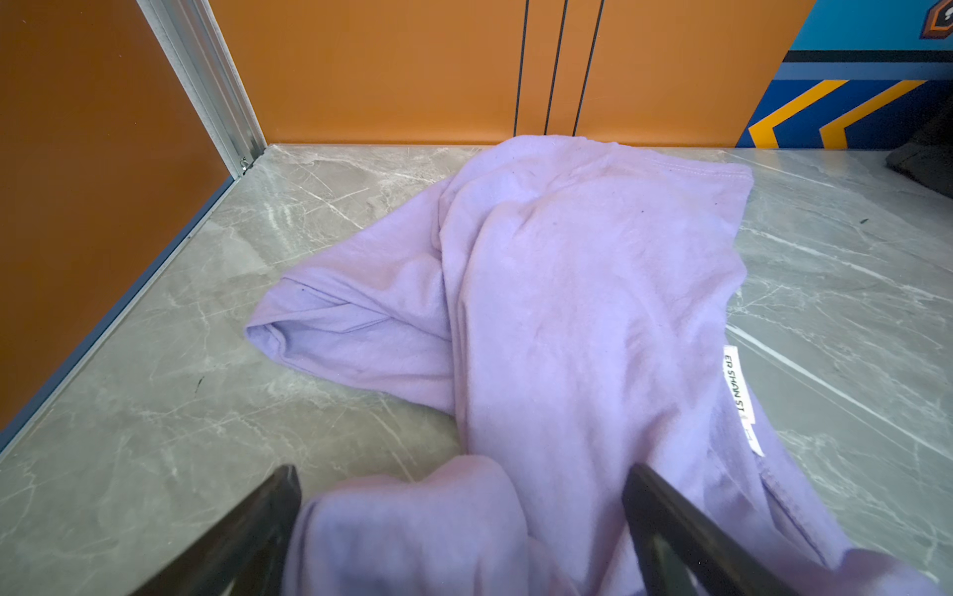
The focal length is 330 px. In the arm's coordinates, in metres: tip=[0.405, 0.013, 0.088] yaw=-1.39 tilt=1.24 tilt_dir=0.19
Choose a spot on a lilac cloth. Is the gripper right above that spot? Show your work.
Lilac cloth: at (527, 303)
Spot straight below the gripper: (463, 542)
Offset right in the image ≈ 0.038 m
Offset up in the image ≈ 0.100 m
Image right, in the arm's axes = (cos(yaw), sin(yaw)) = (cos(-1.39), sin(-1.39)) = (0.180, -0.984)
Image up, in the arm's axes = (-sin(yaw), cos(yaw)) = (0.984, 0.180)
Move = offset right × image right + offset up × image up = 0.038 × (0.180, -0.984) + 0.100 × (0.984, 0.180) = (0.105, -0.019) m
Target = tip + move = (0.405, 0.013) + (0.105, -0.019) = (0.510, -0.006) m
Distance to move = √(0.105² + (-0.019)²) = 0.107 m
Lined up (within 0.02 m)? 0.107 ≥ 0.02, so no
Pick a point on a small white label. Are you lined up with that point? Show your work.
Small white label: at (739, 386)
Spot straight below the gripper: (463, 542)
Offset right in the image ≈ 0.153 m
Offset up in the image ≈ 0.064 m
Image right, in the arm's axes = (cos(yaw), sin(yaw)) = (cos(-1.39), sin(-1.39)) = (0.180, -0.984)
Image up, in the arm's axes = (-sin(yaw), cos(yaw)) = (0.984, 0.180)
Move = offset right × image right + offset up × image up = 0.153 × (0.180, -0.984) + 0.064 × (0.984, 0.180) = (0.091, -0.139) m
Target = tip + move = (0.405, 0.013) + (0.091, -0.139) = (0.496, -0.126) m
Distance to move = √(0.091² + (-0.139)²) = 0.166 m
Lined up (within 0.02 m)? 0.166 ≥ 0.02, so no
